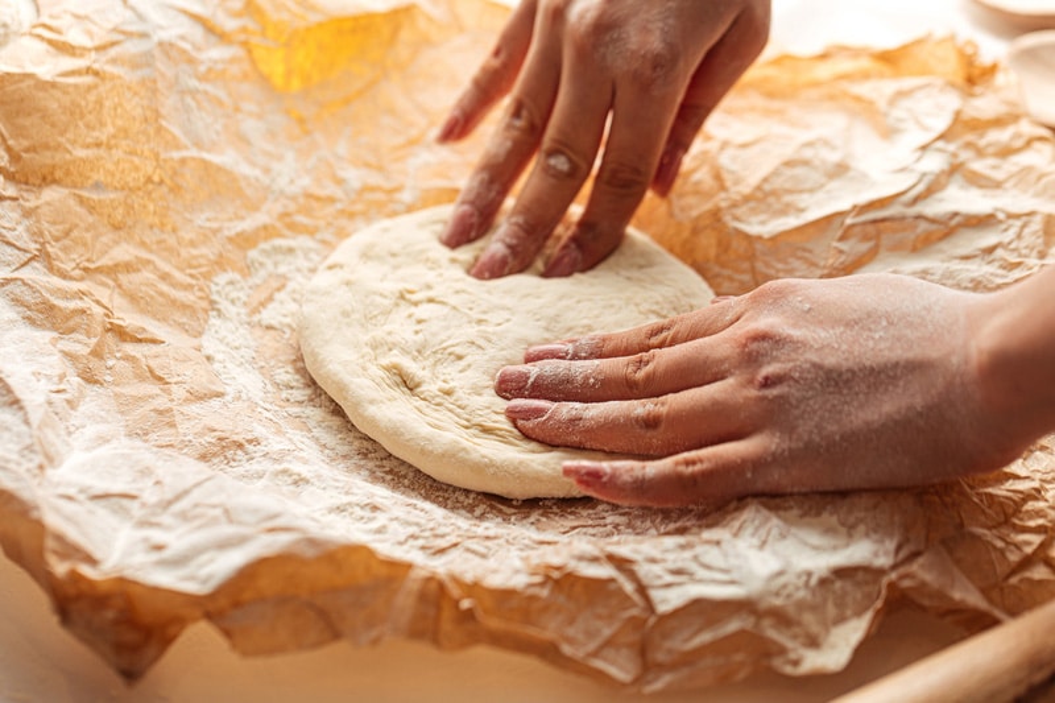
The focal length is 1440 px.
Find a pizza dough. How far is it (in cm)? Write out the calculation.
Location: (462, 340)
Opposite edges: (307, 360), (707, 301)
Apparent size = sqrt((707 - 307)**2 + (360 - 301)**2) = 404 px
Real size ~ 16.0 cm
Depth = focal length * real size / apparent size = 1440 * 16.0 / 404 = 57.0 cm
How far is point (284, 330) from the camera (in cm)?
59.6
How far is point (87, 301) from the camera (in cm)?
55.0
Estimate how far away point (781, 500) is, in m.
0.483
